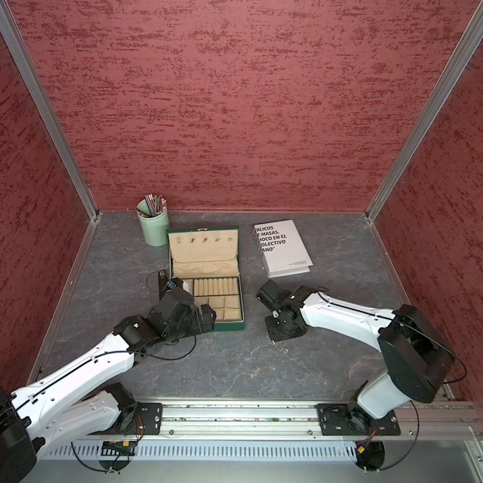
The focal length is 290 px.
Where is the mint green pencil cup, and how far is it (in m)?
(155, 228), 1.032 m
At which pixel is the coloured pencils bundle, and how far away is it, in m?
(155, 204), 1.061 m
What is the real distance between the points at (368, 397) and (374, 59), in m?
0.868
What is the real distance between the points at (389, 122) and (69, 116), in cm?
104.8
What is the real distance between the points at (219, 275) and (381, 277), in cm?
58.4
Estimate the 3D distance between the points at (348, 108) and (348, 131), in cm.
8.3
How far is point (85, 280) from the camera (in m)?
1.029
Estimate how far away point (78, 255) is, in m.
1.152
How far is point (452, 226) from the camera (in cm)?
84.5
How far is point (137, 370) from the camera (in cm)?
83.7
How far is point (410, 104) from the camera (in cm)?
91.7
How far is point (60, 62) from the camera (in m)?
0.825
